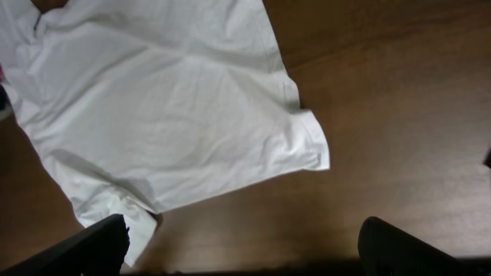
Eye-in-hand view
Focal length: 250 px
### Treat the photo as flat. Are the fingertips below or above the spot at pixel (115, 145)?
below

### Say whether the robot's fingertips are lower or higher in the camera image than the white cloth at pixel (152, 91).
lower

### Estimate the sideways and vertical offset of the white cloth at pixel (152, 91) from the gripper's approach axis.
16.4 centimetres to the left and 3.8 centimetres down

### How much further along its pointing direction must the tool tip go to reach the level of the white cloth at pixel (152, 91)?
roughly 36.0 centimetres

